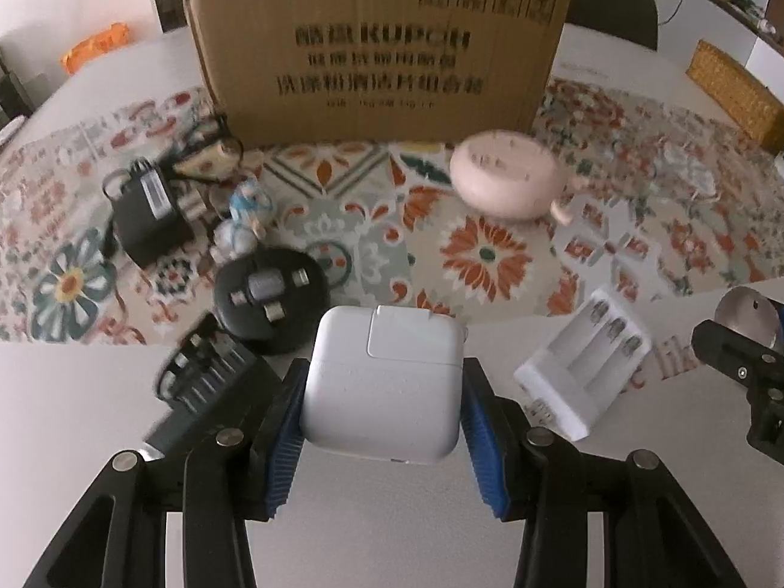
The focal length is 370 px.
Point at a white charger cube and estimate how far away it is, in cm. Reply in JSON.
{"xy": [382, 390], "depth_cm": 9.1}
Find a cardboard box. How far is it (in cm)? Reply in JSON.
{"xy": [393, 32], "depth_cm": 17.9}
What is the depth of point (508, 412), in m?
0.083
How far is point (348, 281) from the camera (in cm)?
19.5
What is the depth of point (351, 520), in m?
0.129
